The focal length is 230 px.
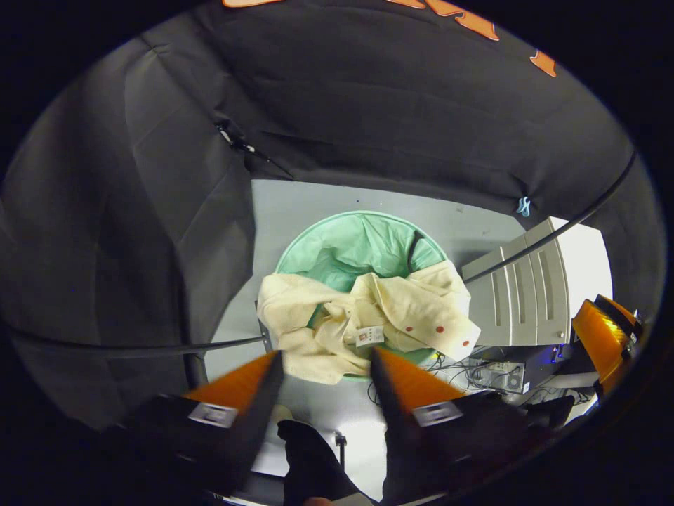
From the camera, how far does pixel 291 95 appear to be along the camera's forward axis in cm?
59.4

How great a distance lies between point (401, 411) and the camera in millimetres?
69

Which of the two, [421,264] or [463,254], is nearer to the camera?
[421,264]

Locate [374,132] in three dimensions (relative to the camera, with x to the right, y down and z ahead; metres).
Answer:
(0.152, -0.531, 0.752)

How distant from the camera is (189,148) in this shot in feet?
1.958

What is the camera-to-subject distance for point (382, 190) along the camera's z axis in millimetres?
1132

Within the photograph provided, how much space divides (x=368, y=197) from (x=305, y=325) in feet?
2.839

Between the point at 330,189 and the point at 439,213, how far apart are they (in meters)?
0.603

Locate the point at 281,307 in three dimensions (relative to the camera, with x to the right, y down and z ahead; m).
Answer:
(-0.111, 0.125, 0.433)

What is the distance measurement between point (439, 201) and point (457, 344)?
1.012 m

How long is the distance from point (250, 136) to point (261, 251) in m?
0.600

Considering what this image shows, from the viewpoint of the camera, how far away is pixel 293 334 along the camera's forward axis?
408mm

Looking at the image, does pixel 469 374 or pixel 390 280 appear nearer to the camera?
pixel 390 280

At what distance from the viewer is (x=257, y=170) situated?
102.0cm

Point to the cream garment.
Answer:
(368, 320)

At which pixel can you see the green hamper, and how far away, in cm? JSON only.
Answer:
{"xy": [361, 242], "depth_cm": 61.2}

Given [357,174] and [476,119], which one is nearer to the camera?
[476,119]

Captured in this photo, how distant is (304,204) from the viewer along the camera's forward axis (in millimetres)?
1078

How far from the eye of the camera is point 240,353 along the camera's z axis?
2.728ft
